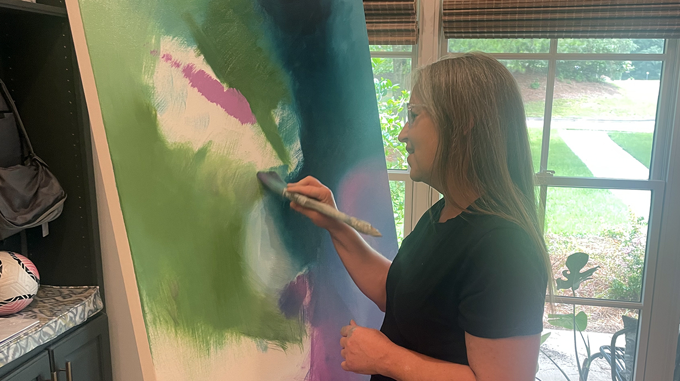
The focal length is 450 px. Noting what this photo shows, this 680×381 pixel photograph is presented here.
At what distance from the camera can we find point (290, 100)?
96cm

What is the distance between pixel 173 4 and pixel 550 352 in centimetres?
203

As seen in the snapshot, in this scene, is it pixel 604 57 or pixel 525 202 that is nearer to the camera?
pixel 525 202

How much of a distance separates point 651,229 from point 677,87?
0.55 meters

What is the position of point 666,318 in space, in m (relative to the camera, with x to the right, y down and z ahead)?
(1.32, 0.52, 1.83)

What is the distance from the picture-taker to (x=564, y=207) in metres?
1.89

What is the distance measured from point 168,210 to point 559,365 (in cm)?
195

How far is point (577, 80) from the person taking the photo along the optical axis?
71.6 inches

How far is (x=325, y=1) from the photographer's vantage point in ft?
3.51

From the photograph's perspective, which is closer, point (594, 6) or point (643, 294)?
point (594, 6)

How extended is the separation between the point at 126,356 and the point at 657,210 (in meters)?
2.17

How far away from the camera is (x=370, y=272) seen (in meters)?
1.03

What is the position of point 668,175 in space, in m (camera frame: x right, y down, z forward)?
(1.27, -0.06, 1.76)

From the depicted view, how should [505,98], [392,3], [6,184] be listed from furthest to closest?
[392,3] > [6,184] > [505,98]

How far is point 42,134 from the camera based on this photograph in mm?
1552

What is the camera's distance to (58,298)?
5.07ft

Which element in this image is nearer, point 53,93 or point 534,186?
point 534,186

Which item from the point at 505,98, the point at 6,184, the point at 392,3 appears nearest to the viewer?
the point at 505,98

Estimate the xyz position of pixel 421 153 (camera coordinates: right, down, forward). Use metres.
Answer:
(0.15, -0.07, 0.82)

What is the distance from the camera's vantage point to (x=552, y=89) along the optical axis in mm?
1824

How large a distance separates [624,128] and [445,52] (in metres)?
0.78

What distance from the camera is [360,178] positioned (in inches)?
47.6

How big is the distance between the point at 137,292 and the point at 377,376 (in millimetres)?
514
